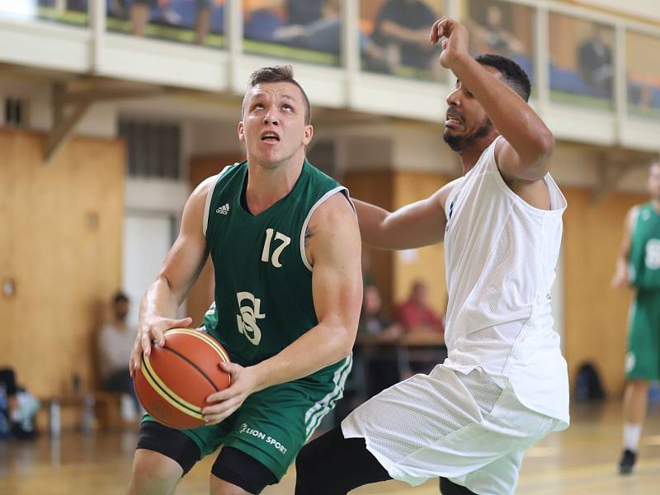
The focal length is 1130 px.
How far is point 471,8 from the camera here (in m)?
13.6

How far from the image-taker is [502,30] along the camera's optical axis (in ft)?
45.4

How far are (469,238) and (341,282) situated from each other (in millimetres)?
484

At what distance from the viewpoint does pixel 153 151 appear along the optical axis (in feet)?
44.2

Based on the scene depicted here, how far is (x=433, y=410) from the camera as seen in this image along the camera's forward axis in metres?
3.57

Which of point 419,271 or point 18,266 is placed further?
point 419,271

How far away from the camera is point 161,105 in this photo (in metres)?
12.5

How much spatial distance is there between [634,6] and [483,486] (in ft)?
48.0

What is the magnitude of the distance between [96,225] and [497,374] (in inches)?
354

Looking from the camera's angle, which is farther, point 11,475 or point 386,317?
point 386,317

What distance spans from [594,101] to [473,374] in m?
11.7

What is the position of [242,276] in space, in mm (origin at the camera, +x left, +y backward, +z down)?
(292, -3766, 97)

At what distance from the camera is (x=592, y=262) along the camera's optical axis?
56.4 feet

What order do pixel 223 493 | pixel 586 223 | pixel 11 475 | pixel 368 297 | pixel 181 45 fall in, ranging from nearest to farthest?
pixel 223 493, pixel 11 475, pixel 181 45, pixel 368 297, pixel 586 223

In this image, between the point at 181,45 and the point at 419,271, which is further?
the point at 419,271

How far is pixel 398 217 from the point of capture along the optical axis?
14.2 feet

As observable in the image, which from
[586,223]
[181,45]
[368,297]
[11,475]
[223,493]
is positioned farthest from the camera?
[586,223]

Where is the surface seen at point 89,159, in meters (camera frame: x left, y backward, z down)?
(2.53, -11.95, -0.92)

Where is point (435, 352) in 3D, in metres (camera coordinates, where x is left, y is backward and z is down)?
(-1.17, -12.64, 1.17)

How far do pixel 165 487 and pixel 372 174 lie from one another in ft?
37.5

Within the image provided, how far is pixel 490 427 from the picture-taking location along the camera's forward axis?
3561mm

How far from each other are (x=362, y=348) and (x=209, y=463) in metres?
3.86

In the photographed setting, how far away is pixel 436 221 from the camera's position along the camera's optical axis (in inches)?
167
